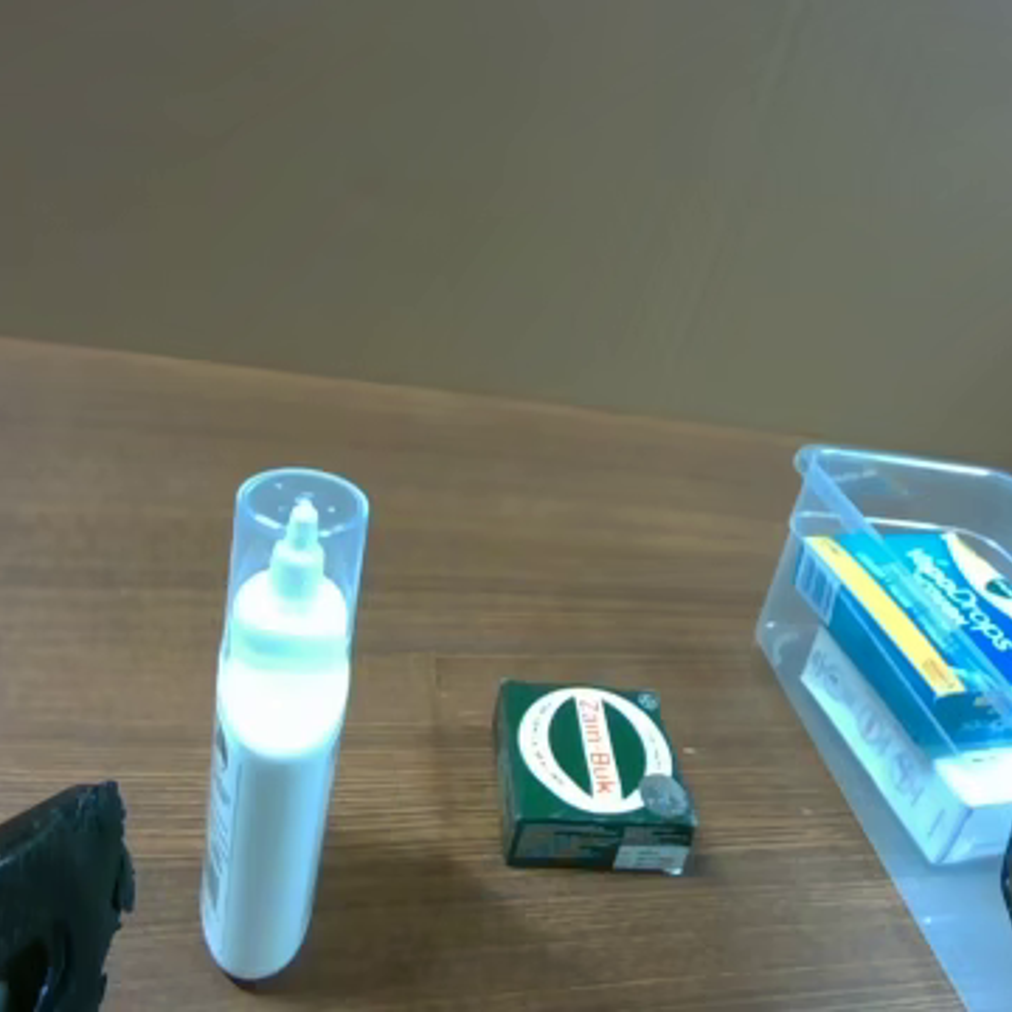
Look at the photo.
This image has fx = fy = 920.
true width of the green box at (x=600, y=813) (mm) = 63
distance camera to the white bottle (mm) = 205
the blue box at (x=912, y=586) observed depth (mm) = 373
